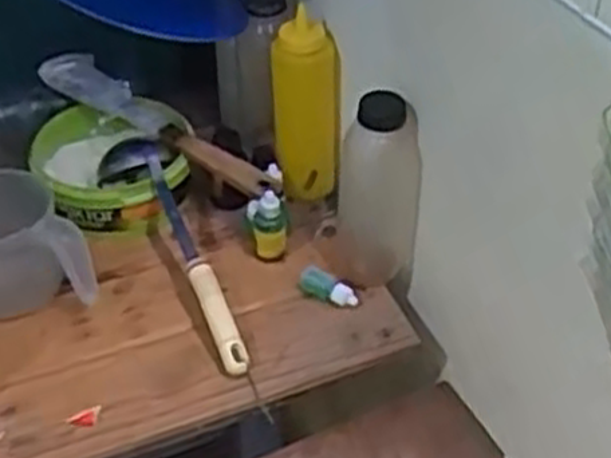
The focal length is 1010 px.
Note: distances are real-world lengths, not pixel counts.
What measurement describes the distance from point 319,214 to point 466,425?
9.80 inches

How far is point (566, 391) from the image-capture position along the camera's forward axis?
2.874 ft

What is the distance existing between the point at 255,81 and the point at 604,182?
0.566 meters

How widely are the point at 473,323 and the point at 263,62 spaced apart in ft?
1.137

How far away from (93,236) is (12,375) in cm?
16.7

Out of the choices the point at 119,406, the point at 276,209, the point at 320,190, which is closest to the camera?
the point at 119,406

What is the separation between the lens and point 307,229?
1.009m

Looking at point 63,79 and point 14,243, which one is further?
point 63,79

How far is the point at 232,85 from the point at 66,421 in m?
0.424

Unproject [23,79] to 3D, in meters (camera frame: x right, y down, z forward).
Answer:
(-0.307, -0.164, 1.120)

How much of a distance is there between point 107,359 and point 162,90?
34.1 cm

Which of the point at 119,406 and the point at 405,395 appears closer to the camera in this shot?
the point at 119,406

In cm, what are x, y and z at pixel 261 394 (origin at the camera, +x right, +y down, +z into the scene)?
(-3.7, 14.0, 86.6)

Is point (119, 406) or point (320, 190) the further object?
point (320, 190)

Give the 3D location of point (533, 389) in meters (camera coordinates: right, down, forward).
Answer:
(0.206, 0.144, 0.900)

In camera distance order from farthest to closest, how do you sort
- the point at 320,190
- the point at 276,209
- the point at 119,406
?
the point at 320,190 > the point at 276,209 > the point at 119,406

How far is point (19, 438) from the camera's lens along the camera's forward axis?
2.693 feet

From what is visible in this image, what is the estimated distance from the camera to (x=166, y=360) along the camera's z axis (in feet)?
2.898

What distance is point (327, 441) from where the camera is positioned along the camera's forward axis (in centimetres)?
92.1

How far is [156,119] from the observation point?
102.4cm

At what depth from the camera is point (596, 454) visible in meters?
0.838

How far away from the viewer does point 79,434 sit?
820 millimetres

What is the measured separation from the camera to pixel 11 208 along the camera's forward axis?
3.011 ft
